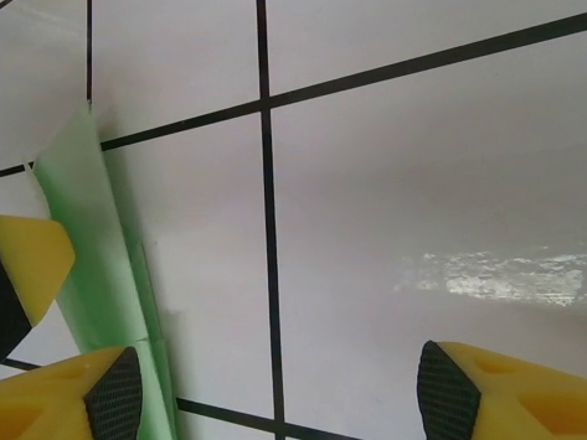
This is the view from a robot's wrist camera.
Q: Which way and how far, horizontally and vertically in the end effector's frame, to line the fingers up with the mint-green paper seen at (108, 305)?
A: 67 millimeters to the left, then 58 millimeters down
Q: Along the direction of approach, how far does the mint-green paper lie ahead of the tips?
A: 88 millimeters
